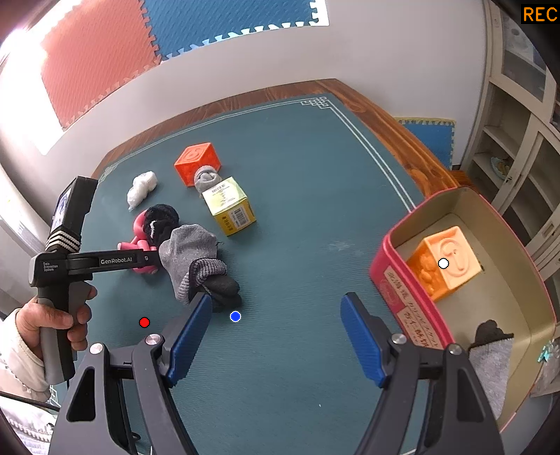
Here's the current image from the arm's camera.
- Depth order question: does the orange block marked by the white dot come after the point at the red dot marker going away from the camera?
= nope
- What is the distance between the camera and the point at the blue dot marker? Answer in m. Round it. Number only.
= 0.22
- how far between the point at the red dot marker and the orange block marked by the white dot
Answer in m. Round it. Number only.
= 0.34
